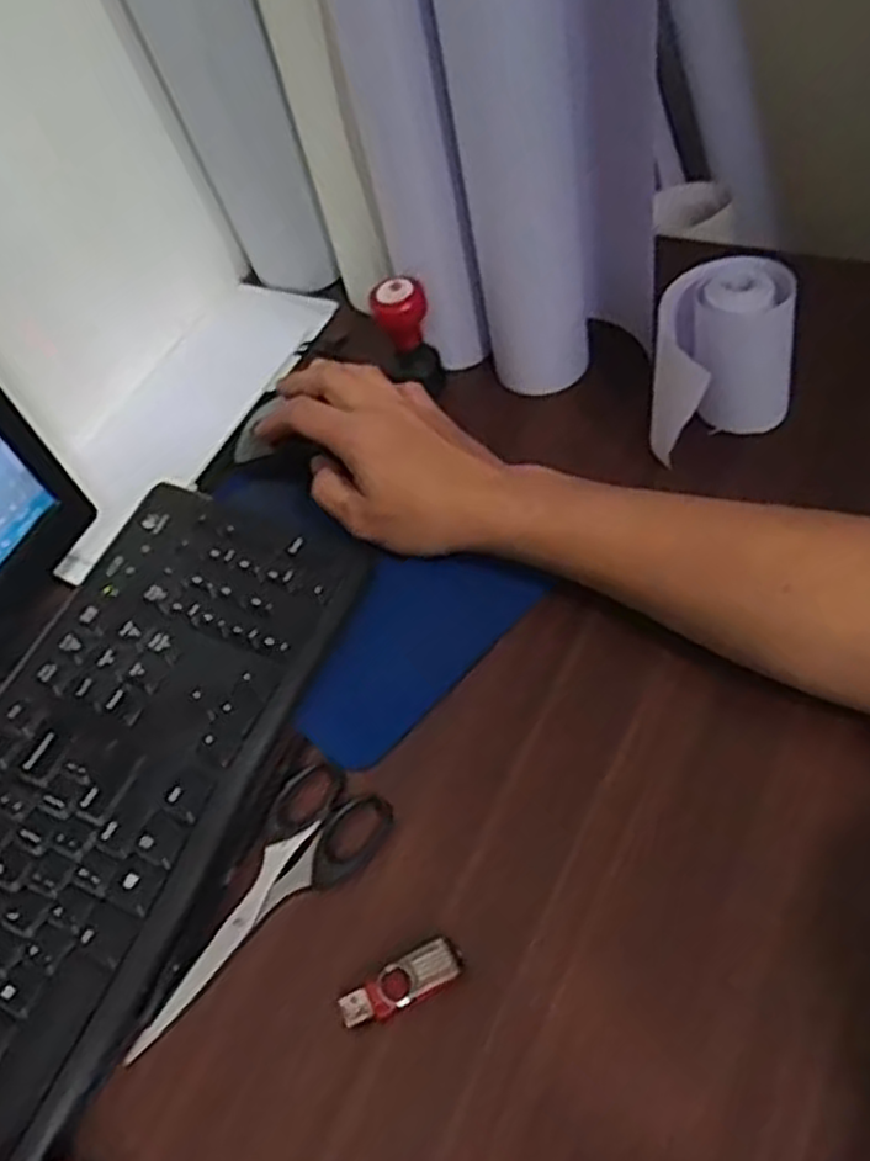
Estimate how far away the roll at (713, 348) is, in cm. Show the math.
Edges: (781, 262), (667, 466)
Actual span parallel to the image plane ≈ 13.0 cm
Span in pixels = √((781 - 667)² + (466 - 262)²) = 234 px
Focal length ≈ 940 px
Distance = focal length · actual span / span in pixels = 940 · 13.0 / 234 = 52.2 cm
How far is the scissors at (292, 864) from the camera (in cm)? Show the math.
Edges: (328, 762), (127, 1065)
Actual span parallel to the image plane ≈ 16.9 cm
Span in pixels = √((328 - 127)² + (1065 - 762)²) = 364 px
Distance = focal length · actual span / span in pixels = 940 · 16.9 / 364 = 43.6 cm
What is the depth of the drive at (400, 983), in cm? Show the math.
Edges: (340, 1017), (458, 951)
Actual span parallel to the image plane ≈ 5.8 cm
Span in pixels = √((458 - 340)² + (1017 - 951)²) = 135 px
Distance = focal length · actual span / span in pixels = 940 · 5.8 / 135 = 40.4 cm
